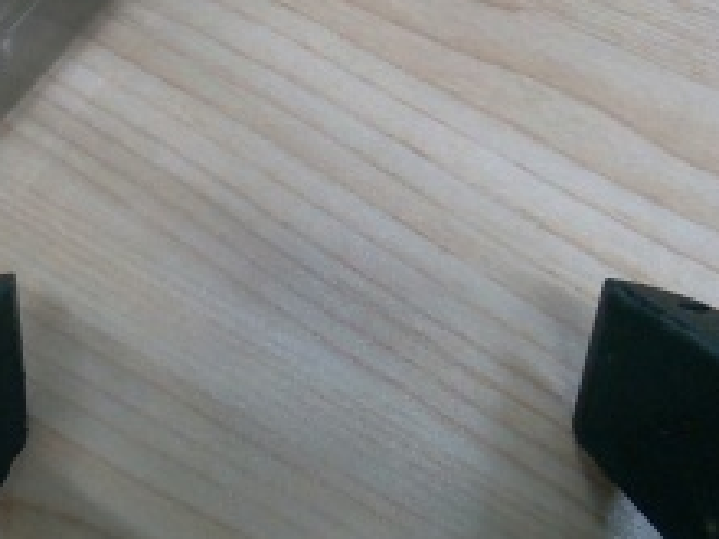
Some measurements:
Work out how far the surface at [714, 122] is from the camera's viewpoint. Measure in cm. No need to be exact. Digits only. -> 14
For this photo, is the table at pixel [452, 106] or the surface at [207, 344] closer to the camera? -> surface at [207, 344]
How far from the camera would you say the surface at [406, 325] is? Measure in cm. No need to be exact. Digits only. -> 11
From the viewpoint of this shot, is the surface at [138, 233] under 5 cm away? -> No
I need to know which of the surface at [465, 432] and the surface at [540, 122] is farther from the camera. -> surface at [540, 122]
